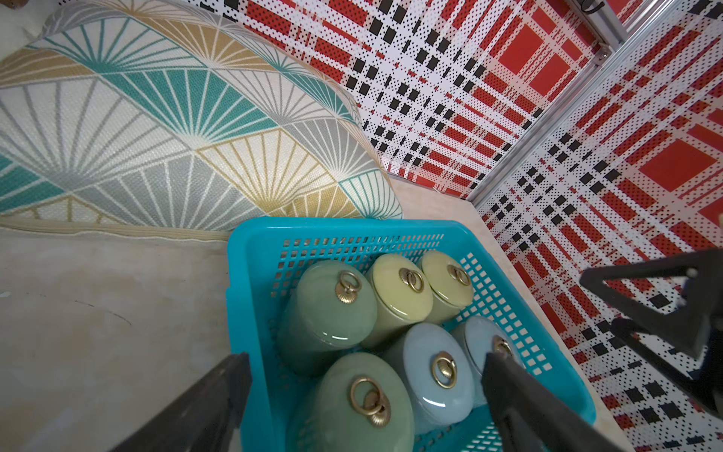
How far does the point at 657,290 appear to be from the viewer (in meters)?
0.483

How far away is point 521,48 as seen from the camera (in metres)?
0.540

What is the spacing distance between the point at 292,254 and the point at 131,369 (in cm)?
14.9

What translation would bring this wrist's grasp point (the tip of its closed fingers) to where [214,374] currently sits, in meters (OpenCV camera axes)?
(-0.049, -0.005, -0.014)

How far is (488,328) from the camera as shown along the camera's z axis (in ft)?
0.983

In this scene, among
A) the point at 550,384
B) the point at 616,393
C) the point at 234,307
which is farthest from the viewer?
the point at 616,393

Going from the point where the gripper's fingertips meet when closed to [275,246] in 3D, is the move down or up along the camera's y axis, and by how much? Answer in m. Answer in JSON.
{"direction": "up", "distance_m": 0.031}

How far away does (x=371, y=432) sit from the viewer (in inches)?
6.65

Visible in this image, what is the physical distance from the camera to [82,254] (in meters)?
0.235

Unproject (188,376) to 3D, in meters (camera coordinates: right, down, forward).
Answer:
(-0.150, 0.122, 0.216)

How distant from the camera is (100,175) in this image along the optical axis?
16.8 cm

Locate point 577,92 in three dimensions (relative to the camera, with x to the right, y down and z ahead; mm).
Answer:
(518, -299, 618)

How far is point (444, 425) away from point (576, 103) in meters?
0.760

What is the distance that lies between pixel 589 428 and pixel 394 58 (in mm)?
570

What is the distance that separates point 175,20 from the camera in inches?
9.27

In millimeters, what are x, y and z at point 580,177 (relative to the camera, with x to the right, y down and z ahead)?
(518, -104, 611)

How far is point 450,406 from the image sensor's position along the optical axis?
0.207 metres

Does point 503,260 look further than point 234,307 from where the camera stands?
Yes

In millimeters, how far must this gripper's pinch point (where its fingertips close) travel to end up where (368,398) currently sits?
107

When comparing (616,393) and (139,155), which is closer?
(139,155)

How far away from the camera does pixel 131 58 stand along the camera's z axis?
190mm

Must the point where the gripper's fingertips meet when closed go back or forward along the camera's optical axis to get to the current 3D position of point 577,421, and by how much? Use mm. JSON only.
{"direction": "back", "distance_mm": 32}

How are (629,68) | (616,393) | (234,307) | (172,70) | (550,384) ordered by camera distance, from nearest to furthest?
(234,307), (172,70), (550,384), (616,393), (629,68)

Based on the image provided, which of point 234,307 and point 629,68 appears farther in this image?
point 629,68

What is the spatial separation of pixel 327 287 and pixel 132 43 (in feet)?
0.779

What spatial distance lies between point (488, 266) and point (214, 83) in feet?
1.279

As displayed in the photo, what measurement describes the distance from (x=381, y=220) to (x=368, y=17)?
14.54 inches
